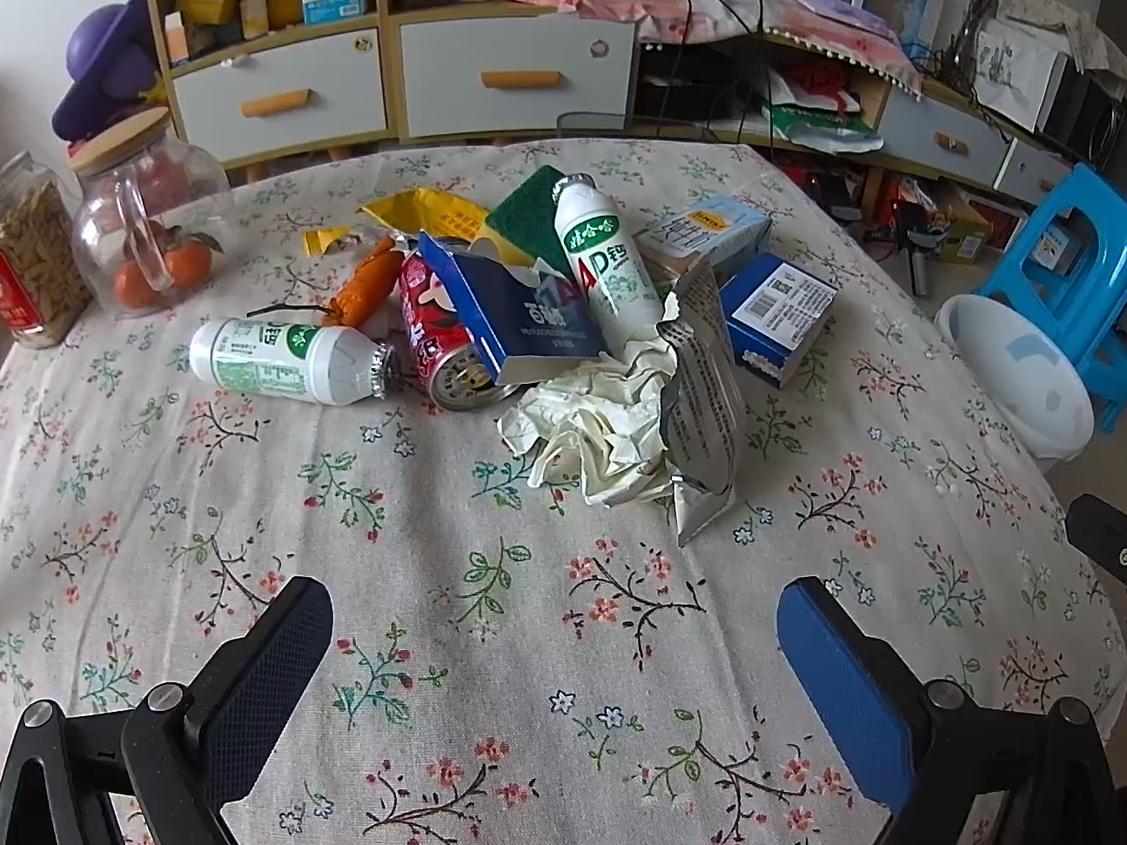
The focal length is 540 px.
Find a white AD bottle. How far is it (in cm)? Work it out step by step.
Location: (606, 267)
Endpoints: (576, 276), (637, 248)
Apparent span = sqrt((637 - 576)^2 + (276 - 248)^2) = 67 px
Physical span ≈ 3.5 cm
Distance = focal length * physical span / apparent span = 540 * 3.5 / 67 = 28.2 cm
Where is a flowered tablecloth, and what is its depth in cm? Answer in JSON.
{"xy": [489, 624], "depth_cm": 19.2}
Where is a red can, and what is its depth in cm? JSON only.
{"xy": [447, 346], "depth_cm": 22.8}
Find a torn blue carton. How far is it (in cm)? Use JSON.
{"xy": [526, 311], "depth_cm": 21.8}
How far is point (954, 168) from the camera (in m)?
0.910
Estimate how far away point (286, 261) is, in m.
0.327
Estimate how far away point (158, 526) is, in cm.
19.9
